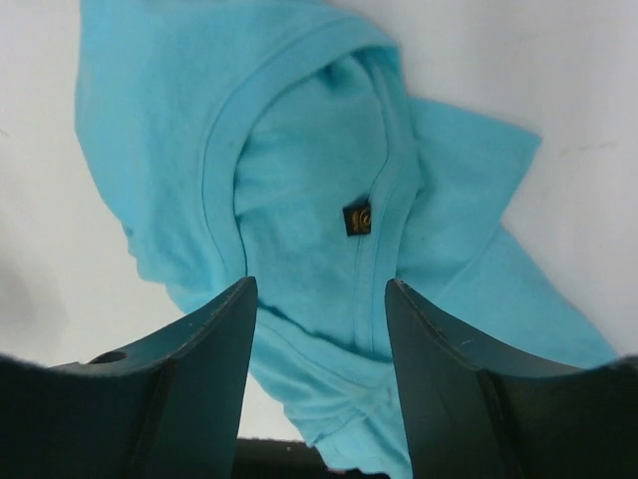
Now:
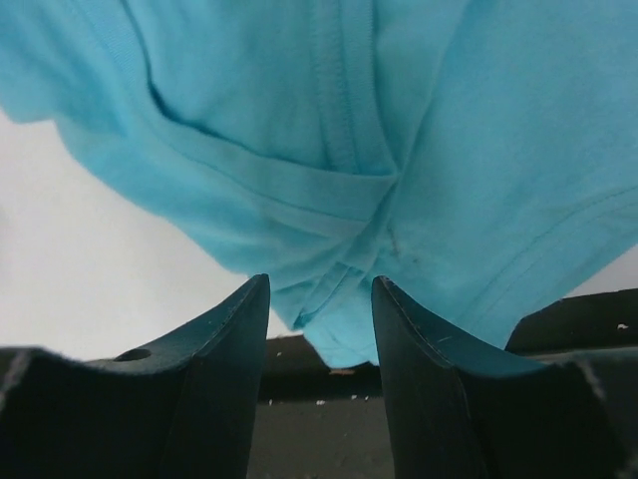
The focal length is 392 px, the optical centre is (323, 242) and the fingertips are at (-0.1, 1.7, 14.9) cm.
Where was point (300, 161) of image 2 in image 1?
[335, 343]
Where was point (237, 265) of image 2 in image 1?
[278, 396]
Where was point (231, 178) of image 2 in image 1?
[287, 342]
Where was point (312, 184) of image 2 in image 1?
[341, 358]
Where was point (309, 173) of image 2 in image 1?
[340, 351]
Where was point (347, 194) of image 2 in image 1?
[363, 369]
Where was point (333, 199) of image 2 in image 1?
[354, 371]
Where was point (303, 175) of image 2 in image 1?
[336, 351]
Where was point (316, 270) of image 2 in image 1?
[334, 412]
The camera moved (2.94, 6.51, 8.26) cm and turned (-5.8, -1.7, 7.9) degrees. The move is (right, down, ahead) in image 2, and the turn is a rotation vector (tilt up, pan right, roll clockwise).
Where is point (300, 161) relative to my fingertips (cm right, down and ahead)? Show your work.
In image 1: (335, 343)
Lens distortion: small
With the camera's turn undone = (335, 343) rotated by (5.8, 1.7, -7.9) degrees = (357, 299)
Parallax in y = 299 − 161 = 138 px
Pixels from centre = 299 − 242 = 57 px
Depth = (focal length × move down − pixels from centre × move ahead) / parallax = (392 × 6.51 − 57 × 8.26) / 138 = (2551.92 − 470.82) / 138 = 2081.1 / 138 = 15.1 cm
Right of the camera = (x − centre x) × depth / focal length = (300 − 323) × 15.1 / 392 = -0.9 cm
Down from the camera = (y − centre y) × depth / focal length = (161 − 242) × 15.1 / 392 = -3.1 cm
Offset = (right, down, depth) − fingertips = (-0.9, -3.1, 15.1) − (-0.1, 1.7, 14.9) = (-0.8, -4.8, 0.2) cm
Would closing now pinch that exact spot? no
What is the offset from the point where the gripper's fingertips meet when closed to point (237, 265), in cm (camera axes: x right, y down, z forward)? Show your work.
In image 1: (278, 396)
Lens distortion: small
With the camera's turn undone = (278, 396) rotated by (5.8, 1.7, -7.9) degrees = (309, 355)
Parallax in y = 355 − 265 = 90 px
Pixels from centre = 355 − 242 = 113 px
Depth = (focal length × move down − pixels from centre × move ahead) / parallax = (392 × 6.51 − 113 × 8.26) / 90 = (2551.92 − 933.38) / 90 = 1618.54 / 90 = 18.0 cm
Right of the camera = (x − centre x) × depth / focal length = (237 − 323) × 18.0 / 392 = -3.9 cm
Down from the camera = (y − centre y) × depth / focal length = (265 − 242) × 18.0 / 392 = 1.1 cm
Offset = (right, down, depth) − fingertips = (-3.9, 1.1, 18.0) − (-0.1, 1.7, 14.9) = (-3.8, -0.6, 3.1) cm
Would closing now pinch that exact spot? no
